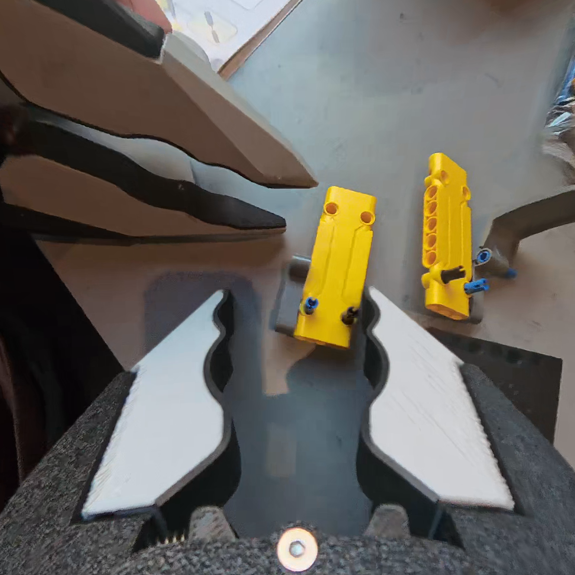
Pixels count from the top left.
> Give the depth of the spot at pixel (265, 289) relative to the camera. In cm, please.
From where the picture was taken, the spot at pixel (265, 289) is about 15.9 centimetres away.
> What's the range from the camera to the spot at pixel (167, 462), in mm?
The estimated depth of the spot at pixel (167, 462) from the camera is 65 millimetres.
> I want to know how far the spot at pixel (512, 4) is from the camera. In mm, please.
Seen from the camera, the spot at pixel (512, 4) lies at a depth of 204 millimetres.
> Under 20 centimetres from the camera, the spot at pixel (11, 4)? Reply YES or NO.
YES.
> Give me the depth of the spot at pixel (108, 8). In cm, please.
From the lens, the spot at pixel (108, 8) is about 9.2 centimetres away.
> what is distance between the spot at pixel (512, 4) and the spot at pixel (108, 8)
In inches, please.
Taking depth into account, the spot at pixel (512, 4) and the spot at pixel (108, 8) are 8.5 inches apart.
